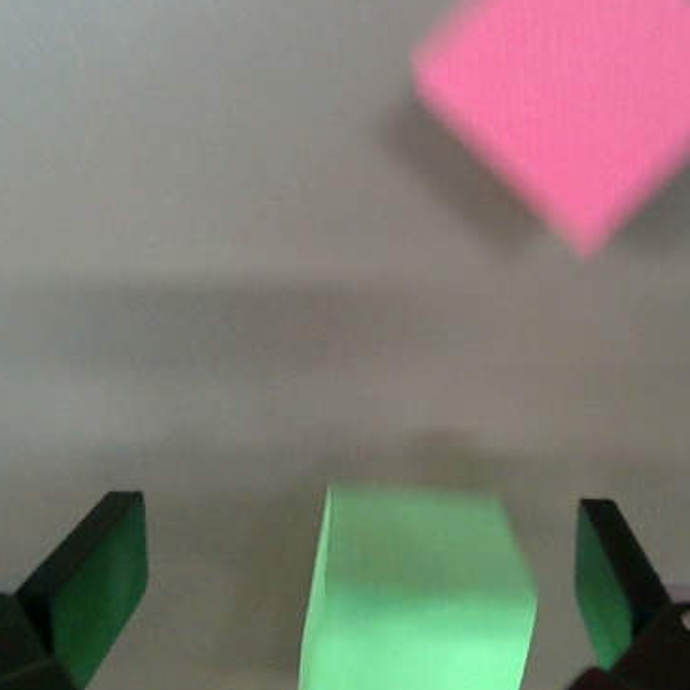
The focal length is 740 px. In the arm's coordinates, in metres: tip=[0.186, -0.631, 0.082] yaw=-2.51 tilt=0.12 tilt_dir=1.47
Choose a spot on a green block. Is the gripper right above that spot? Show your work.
Green block: pixel (420, 590)
Where the gripper would land: (398, 395)
Error right in the image: about 0.012 m
Error up in the image: about -0.022 m
Image right, in the arm's axes = (cos(yaw), sin(yaw)) = (cos(-2.51), sin(-2.51)) = (-0.807, -0.590)
Image up, in the arm's axes = (-sin(yaw), cos(yaw)) = (0.590, -0.807)
Move = error right * image right + error up * image up = 0.012 * (-0.807, -0.590) + (-0.022) * (0.590, -0.807) = (-0.023, 0.011) m
Goal = tip + move = (0.186, -0.631) + (-0.023, 0.011) = (0.163, -0.620) m
Distance to move = sqrt((-0.023)^2 + 0.011^2) = 0.025 m
Lined up (within 0.02 m)? 0.025 >= 0.02, so no
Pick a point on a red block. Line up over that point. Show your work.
Red block: pixel (588, 61)
Where the gripper would land: (398, 395)
Error right in the image: about 0.051 m
Error up in the image: about 0.104 m
Image right, in the arm's axes = (cos(yaw), sin(yaw)) = (cos(-2.51), sin(-2.51)) = (-0.807, -0.590)
Image up, in the arm's axes = (-sin(yaw), cos(yaw)) = (0.590, -0.807)
Move = error right * image right + error up * image up = 0.051 * (-0.807, -0.590) + 0.104 * (0.590, -0.807) = (0.020, -0.114) m
Goal = tip + move = (0.186, -0.631) + (0.020, -0.114) = (0.206, -0.745) m
Distance to move = sqrt(0.020^2 + (-0.114)^2) = 0.116 m
Lined up before the move (within 0.02 m)? 0.116 >= 0.02, so no
